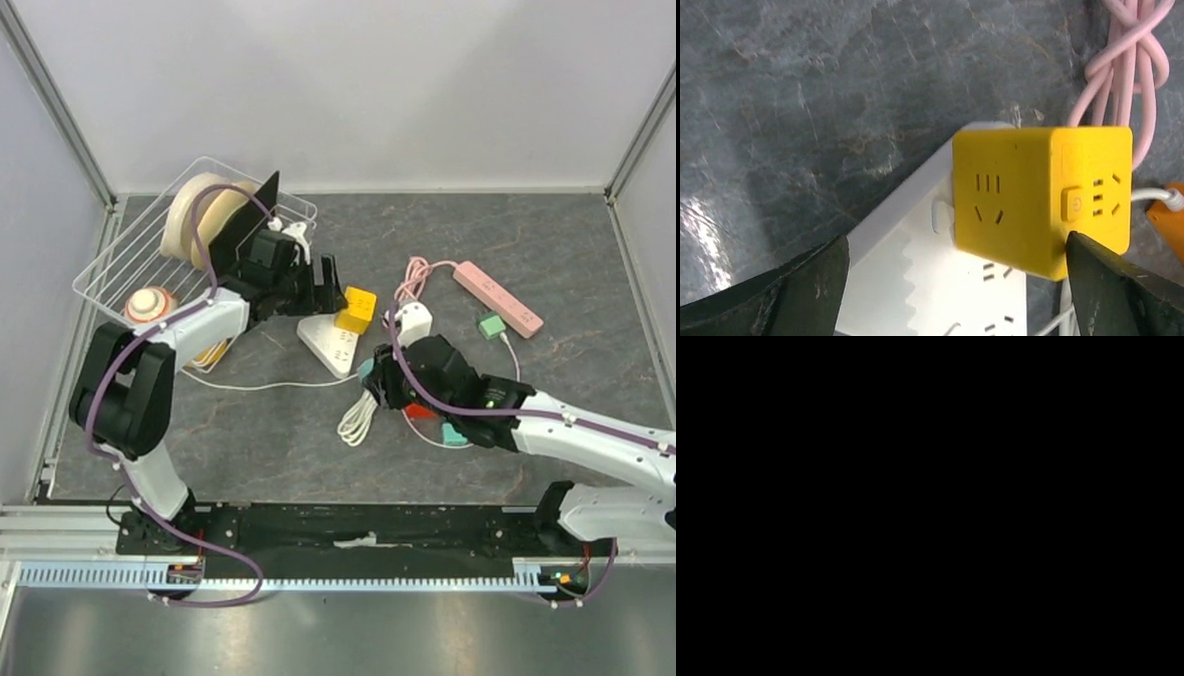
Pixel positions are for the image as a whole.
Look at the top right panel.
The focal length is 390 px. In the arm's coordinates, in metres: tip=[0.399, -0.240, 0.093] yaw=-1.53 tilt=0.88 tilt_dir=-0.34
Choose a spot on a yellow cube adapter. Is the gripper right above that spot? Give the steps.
Yellow cube adapter: pixel (1037, 195)
Going straight down, the gripper lands at: (925, 230)
Gap right in the picture ≈ 0.029 m
Gap up in the picture ≈ 0.019 m
Picture right, in the arm's axes = (cos(yaw), sin(yaw)) = (cos(-1.53), sin(-1.53)) = (0.041, -0.999)
Picture up, in the arm's axes = (-sin(yaw), cos(yaw)) = (0.999, 0.041)
Move = gap right * picture right + gap up * picture up = 0.029 * (0.041, -0.999) + 0.019 * (0.999, 0.041) = (0.020, -0.028) m
Target = tip + move = (0.399, -0.240) + (0.020, -0.028) = (0.419, -0.268) m
Length of the move = sqrt(0.020^2 + (-0.028)^2) = 0.034 m
Lined up (within 0.02 m)? 0.034 >= 0.02, so no
